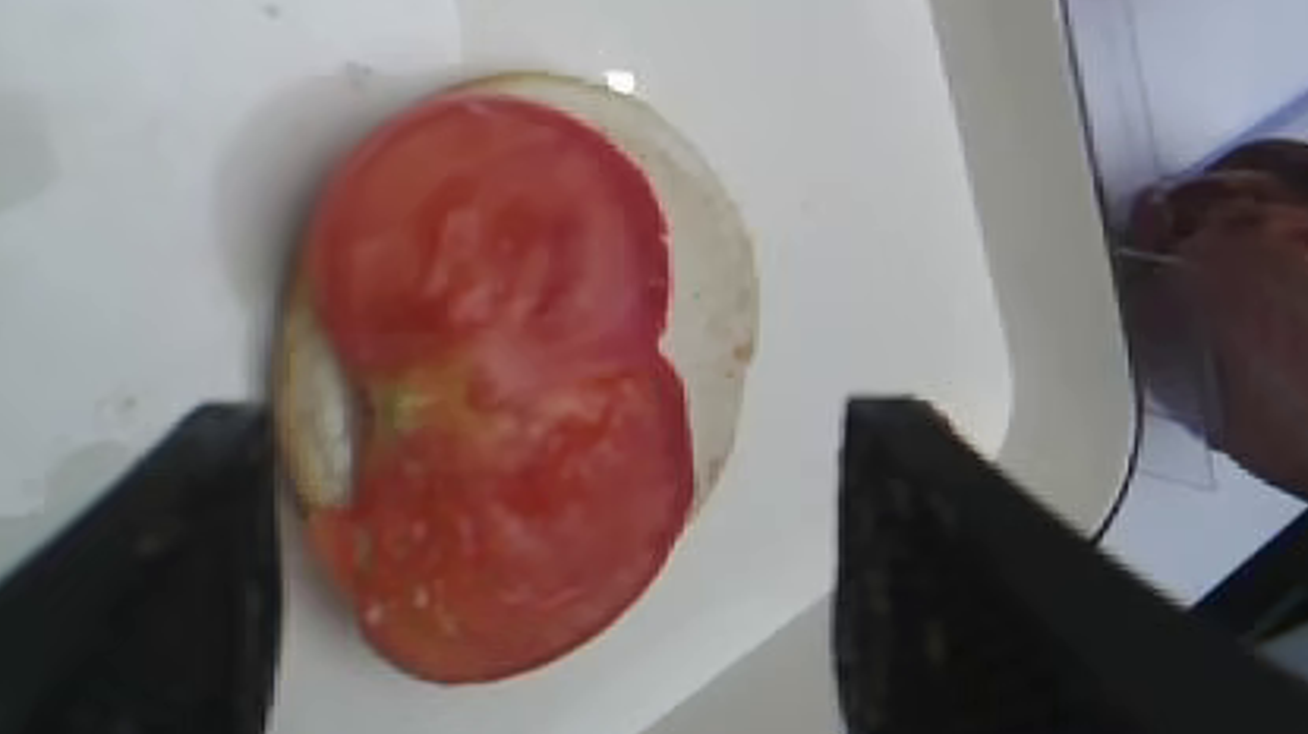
How far should the jaws open to grab the red tomato slice at pixel column 502, row 533? [centimeters] Tell me briefly.
Answer:
Maybe 5.8 cm.
Give me the range from the camera to the red tomato slice at pixel column 502, row 533. [centimeters] Answer in a sentence.
Answer:
The red tomato slice at pixel column 502, row 533 sits about 23.7 cm away.
